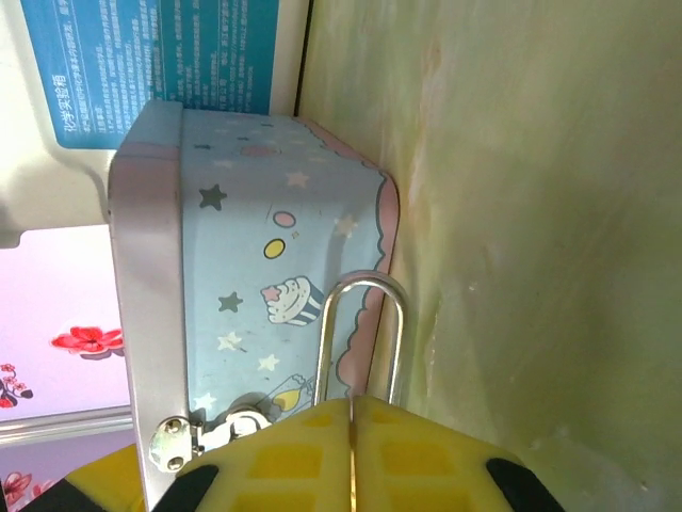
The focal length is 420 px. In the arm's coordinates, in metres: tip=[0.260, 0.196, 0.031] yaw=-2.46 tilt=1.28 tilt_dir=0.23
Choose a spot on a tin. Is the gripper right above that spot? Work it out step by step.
Tin: at (256, 266)
Going straight down, the gripper lands at: (445, 404)
Error right in the picture ~ -0.025 m
Error up in the picture ~ 0.034 m
Picture right, in the arm's axes = (cos(yaw), sin(yaw)) = (cos(-2.46), sin(-2.46)) = (-0.777, -0.630)
Picture up, in the arm's axes = (-sin(yaw), cos(yaw)) = (0.630, -0.777)
Move = error right * picture right + error up * picture up = -0.025 * (-0.777, -0.630) + 0.034 * (0.630, -0.777) = (0.041, -0.011) m
Goal = tip + move = (0.260, 0.196) + (0.041, -0.011) = (0.301, 0.185) m
Distance to move = sqrt(0.041**2 + (-0.011)**2) = 0.042 m
Lined up (within 0.02 m)? 0.042 >= 0.02, so no
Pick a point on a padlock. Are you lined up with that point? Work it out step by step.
Padlock: at (324, 353)
Going straight down, the gripper lands at: (445, 404)
Error right in the picture ~ -0.026 m
Error up in the picture ~ 0.009 m
Picture right, in the arm's axes = (cos(yaw), sin(yaw)) = (cos(-2.46), sin(-2.46)) = (-0.777, -0.630)
Picture up, in the arm's axes = (-sin(yaw), cos(yaw)) = (0.630, -0.777)
Move = error right * picture right + error up * picture up = -0.026 * (-0.777, -0.630) + 0.009 * (0.630, -0.777) = (0.026, 0.009) m
Goal = tip + move = (0.260, 0.196) + (0.026, 0.009) = (0.286, 0.205) m
Distance to move = sqrt(0.026**2 + 0.009**2) = 0.028 m
Lined up (within 0.02 m)? 0.028 >= 0.02, so no
